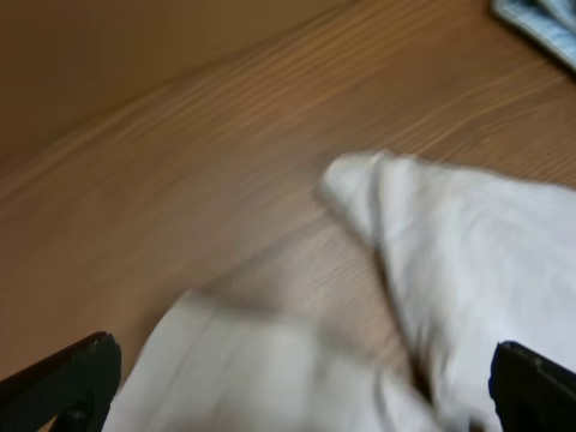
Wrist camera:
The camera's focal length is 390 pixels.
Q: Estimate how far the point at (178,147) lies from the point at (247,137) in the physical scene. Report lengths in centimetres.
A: Approximately 5.6 cm
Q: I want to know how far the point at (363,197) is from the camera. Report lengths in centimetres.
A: Approximately 30.9 cm
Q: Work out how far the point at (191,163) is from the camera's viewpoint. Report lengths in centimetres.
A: Approximately 31.7 cm
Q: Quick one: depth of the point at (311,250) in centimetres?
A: Approximately 30.2 cm
